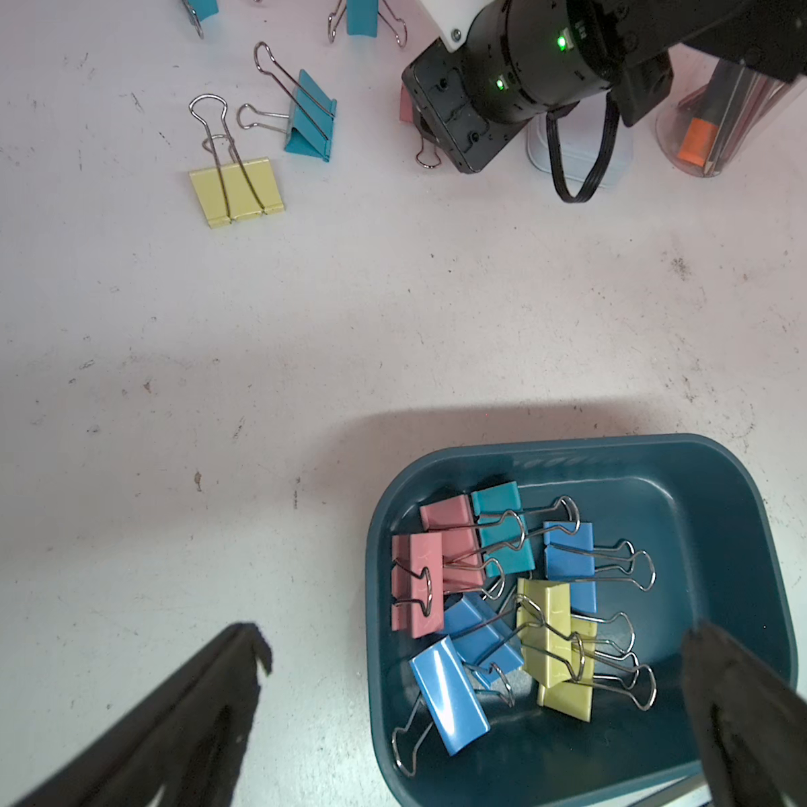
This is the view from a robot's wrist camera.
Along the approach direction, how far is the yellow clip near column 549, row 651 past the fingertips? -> Approx. 0.107 m.
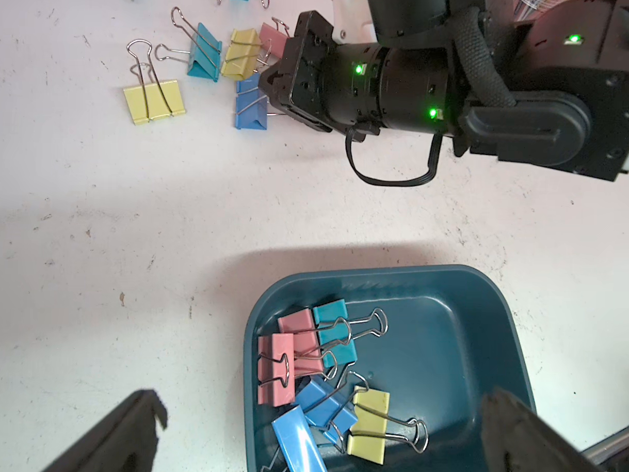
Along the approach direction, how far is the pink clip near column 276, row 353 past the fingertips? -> Approx. 0.139 m.
